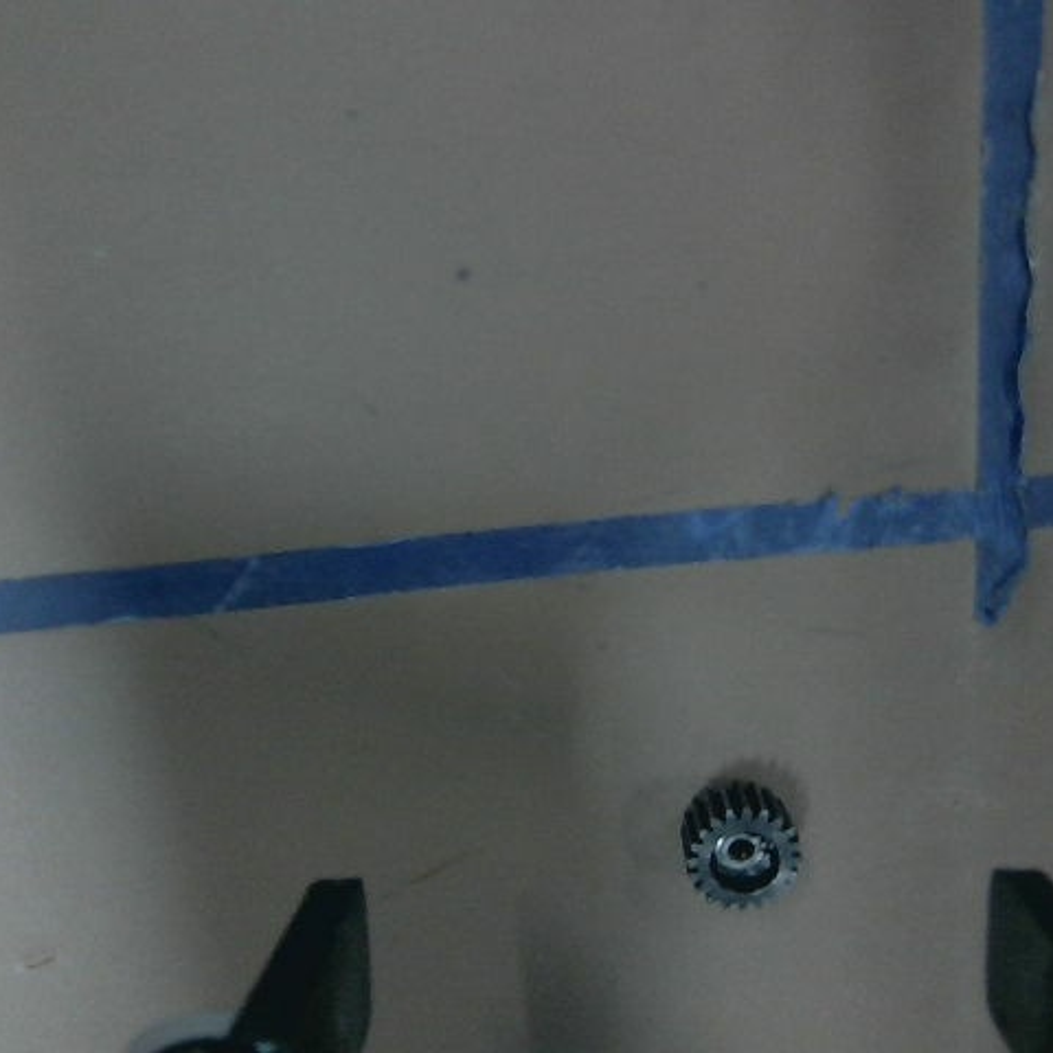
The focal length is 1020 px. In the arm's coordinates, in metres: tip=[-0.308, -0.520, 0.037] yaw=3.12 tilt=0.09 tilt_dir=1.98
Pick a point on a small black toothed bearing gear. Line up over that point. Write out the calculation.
Small black toothed bearing gear: at (740, 832)
Where the gripper would land: (649, 788)
Gap right in the picture ≈ 0.017 m
Gap up in the picture ≈ -0.007 m
Picture right, in the arm's axes = (cos(yaw), sin(yaw)) = (cos(3.12), sin(3.12)) = (-1.000, 0.022)
Picture up, in the arm's axes = (-sin(yaw), cos(yaw)) = (-0.022, -1.000)
Move = gap right × picture right + gap up × picture up = 0.017 × (-1.000, 0.022) + (-0.007) × (-0.022, -1.000) = (-0.017, 0.007) m
Goal = tip + move = (-0.308, -0.520) + (-0.017, 0.007) = (-0.325, -0.513) m
Length of the move = √((-0.017)² + 0.007²) = 0.018 m
Already lined up (within 0.02 m)? 0.018 < 0.02, so yes
